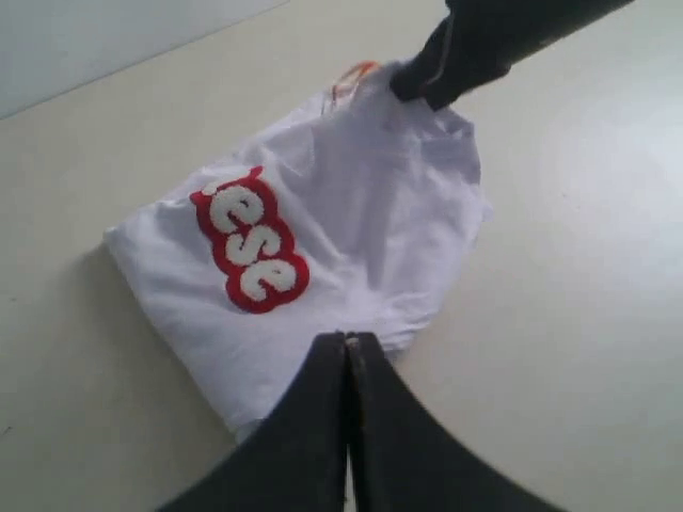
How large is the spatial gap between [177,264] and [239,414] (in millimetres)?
130

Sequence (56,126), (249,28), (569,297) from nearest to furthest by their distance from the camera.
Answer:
1. (569,297)
2. (56,126)
3. (249,28)

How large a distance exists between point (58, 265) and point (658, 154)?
615mm

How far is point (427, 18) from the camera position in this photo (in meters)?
0.713

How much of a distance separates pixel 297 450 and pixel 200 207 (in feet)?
1.248

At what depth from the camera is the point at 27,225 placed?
0.486m

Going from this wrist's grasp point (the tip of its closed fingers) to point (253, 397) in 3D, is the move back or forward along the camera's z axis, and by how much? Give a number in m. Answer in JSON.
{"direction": "forward", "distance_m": 0.243}

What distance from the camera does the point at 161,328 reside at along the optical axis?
15.65 inches

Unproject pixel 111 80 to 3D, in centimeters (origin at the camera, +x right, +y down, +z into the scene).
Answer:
(-26.3, -17.5, 61.1)

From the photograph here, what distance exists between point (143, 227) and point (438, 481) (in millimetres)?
409

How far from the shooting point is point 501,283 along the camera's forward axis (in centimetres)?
47.1

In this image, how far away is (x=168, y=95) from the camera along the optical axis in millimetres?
600

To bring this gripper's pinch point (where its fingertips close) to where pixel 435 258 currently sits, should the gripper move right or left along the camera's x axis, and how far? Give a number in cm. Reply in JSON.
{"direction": "right", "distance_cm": 7.8}

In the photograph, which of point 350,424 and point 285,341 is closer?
point 350,424

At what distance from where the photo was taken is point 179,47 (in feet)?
2.143

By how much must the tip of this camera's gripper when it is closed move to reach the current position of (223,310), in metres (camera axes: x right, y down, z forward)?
(-0.089, 0.027, 0.278)

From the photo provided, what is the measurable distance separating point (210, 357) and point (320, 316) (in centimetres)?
8.5

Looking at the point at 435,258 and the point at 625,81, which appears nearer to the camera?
the point at 435,258

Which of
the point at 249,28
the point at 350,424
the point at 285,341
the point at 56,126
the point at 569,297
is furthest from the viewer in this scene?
the point at 249,28

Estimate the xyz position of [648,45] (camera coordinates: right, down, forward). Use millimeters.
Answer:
(407, -247, 700)

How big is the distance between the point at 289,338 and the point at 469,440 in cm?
15.2

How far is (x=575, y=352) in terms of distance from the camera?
0.434 metres

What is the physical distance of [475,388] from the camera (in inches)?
16.24

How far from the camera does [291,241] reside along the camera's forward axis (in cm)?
43.1

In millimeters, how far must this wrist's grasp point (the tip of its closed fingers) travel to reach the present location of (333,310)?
287

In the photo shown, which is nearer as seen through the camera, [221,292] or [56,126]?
[221,292]

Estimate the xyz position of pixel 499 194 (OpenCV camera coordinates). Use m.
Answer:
(0.163, -0.038, 0.533)
